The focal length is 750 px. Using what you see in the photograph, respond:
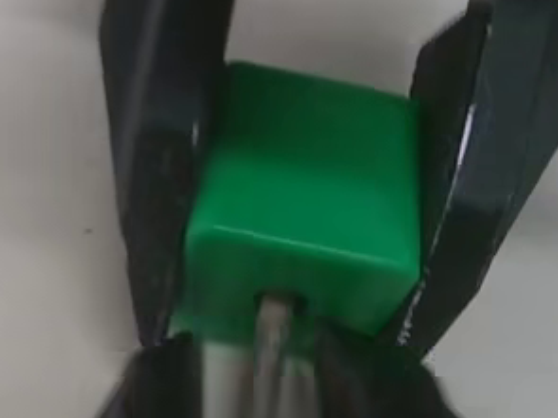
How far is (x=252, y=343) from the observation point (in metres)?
0.102

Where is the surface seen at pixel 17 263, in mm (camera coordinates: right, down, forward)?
(-41, 8, 112)

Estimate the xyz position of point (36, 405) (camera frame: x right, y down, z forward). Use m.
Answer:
(-0.034, 0.027, 0.099)

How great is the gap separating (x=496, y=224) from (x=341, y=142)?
22mm

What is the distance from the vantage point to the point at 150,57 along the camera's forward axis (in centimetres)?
9.0

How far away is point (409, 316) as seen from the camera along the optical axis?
0.095 metres

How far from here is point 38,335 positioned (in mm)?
106

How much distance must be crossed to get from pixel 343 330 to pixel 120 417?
0.104ft

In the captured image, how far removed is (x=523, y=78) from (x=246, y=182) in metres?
0.035

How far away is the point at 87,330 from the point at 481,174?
0.191ft

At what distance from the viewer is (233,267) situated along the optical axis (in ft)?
0.304

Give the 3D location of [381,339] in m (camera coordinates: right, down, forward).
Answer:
(0.013, 0.017, 0.097)

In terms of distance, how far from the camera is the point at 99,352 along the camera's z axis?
10.5cm

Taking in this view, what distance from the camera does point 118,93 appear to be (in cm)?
9.3

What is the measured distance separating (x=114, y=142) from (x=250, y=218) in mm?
20

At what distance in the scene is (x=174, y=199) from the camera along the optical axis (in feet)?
0.298

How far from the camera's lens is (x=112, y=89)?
94mm
